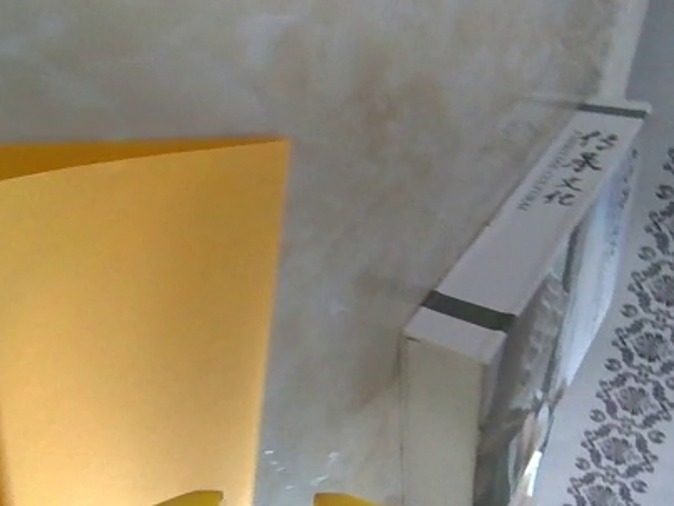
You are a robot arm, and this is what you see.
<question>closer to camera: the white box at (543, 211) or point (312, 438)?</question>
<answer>point (312, 438)</answer>
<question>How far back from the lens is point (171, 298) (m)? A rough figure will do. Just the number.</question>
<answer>0.16</answer>
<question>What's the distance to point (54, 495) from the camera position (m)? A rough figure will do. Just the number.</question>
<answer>0.14</answer>
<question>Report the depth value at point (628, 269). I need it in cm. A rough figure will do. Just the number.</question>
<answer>67</answer>
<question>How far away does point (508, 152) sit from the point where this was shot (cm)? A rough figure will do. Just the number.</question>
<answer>36</answer>
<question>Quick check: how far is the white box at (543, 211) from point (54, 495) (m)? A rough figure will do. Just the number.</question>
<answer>0.29</answer>
